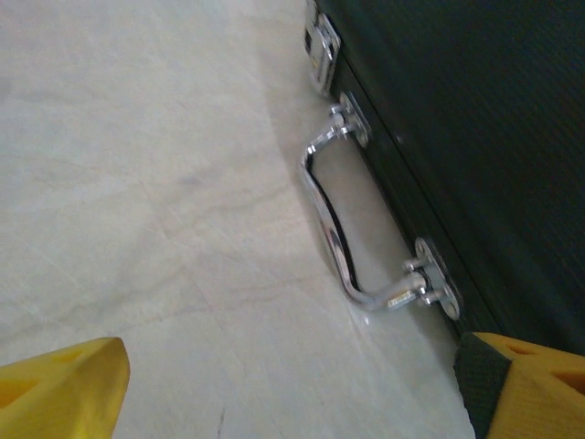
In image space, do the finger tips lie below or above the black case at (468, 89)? Below
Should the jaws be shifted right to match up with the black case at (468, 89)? Yes
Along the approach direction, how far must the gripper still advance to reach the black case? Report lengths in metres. 0.098
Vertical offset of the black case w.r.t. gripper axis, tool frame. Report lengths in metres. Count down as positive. -0.055
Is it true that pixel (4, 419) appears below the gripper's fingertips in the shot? Yes
